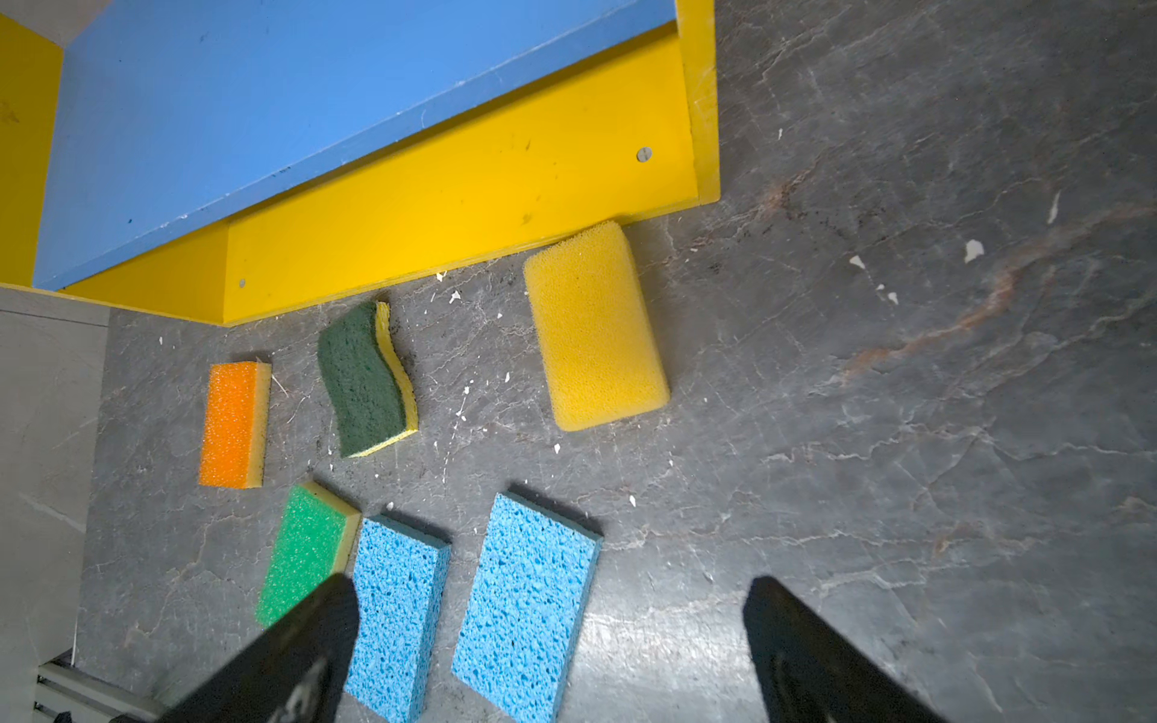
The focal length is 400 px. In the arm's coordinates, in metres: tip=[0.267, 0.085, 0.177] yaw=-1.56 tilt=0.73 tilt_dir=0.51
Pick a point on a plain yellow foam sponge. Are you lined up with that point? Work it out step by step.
Plain yellow foam sponge: at (596, 340)
Where the gripper would land if lowered vertically: (668, 496)
Error right in the image: about -0.036 m
Error up in the image: about 0.088 m
Image right, in the arm's axes = (cos(yaw), sin(yaw)) = (cos(-1.56), sin(-1.56)) = (0.011, -1.000)
Image up, in the arm's axes = (-sin(yaw), cos(yaw)) = (1.000, 0.011)
Move = error right * image right + error up * image up = -0.036 * (0.011, -1.000) + 0.088 * (1.000, 0.011) = (0.088, 0.037) m
Target = tip + move = (0.267, 0.085) + (0.088, 0.037) = (0.355, 0.122) m
Distance to move = sqrt(0.088^2 + 0.037^2) = 0.095 m
Lined up (within 0.02 m)? 0.095 >= 0.02, so no
